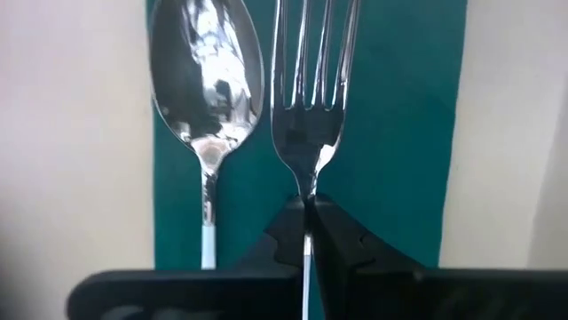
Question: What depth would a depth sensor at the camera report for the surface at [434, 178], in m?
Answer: Around 0.119 meters.

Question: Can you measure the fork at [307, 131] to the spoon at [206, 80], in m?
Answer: Around 0.042 meters.

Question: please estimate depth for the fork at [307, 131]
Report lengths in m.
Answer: Around 0.110 meters.

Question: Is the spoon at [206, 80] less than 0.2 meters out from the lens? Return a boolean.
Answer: True

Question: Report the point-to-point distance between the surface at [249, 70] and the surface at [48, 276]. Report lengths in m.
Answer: Around 0.140 meters.

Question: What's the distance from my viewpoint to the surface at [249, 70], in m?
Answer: Around 0.107 meters.

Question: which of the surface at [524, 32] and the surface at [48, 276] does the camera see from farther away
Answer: The surface at [48, 276].

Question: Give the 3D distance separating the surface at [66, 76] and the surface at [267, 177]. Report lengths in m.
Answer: Around 0.099 meters.

